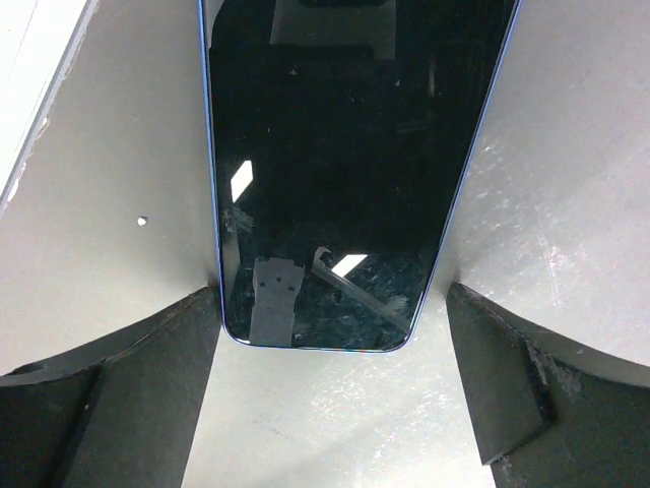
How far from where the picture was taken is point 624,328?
0.160 meters

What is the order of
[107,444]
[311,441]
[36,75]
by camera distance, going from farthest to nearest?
[311,441], [36,75], [107,444]

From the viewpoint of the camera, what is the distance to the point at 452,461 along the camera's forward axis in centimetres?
23.0

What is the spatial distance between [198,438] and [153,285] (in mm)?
117

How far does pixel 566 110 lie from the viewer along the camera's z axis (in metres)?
0.108

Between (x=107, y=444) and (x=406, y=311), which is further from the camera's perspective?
(x=406, y=311)

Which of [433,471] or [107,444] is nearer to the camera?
[107,444]

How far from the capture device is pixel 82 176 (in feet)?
0.396

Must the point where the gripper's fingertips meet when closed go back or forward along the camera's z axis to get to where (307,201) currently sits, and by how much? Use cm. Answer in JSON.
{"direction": "back", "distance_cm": 3.2}

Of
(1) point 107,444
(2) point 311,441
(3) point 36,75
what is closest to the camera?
(1) point 107,444

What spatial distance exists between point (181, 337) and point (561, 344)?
0.096 metres

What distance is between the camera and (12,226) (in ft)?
0.435

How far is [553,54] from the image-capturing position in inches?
3.91

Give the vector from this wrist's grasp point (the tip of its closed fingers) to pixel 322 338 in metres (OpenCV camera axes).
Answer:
(-0.004, 0.016, 0.002)

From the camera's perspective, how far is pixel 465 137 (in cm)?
10.7

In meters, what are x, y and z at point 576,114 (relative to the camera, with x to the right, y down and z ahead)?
(0.068, -0.036, 0.108)

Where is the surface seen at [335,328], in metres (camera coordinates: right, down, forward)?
(0.002, 0.031, 0.149)

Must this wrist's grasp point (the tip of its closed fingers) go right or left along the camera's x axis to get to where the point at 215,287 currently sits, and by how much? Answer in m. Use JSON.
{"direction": "left", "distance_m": 0.043}

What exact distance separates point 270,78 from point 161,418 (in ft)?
0.291

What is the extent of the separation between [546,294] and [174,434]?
0.443 feet

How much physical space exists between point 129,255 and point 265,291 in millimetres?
50

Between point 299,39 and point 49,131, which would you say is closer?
point 299,39

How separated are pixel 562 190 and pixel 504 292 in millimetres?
44

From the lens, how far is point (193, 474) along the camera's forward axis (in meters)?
0.246

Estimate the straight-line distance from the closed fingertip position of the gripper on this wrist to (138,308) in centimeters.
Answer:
7.7

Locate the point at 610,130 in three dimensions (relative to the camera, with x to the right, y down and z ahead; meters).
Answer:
(0.080, -0.032, 0.111)

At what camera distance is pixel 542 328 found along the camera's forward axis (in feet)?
0.325
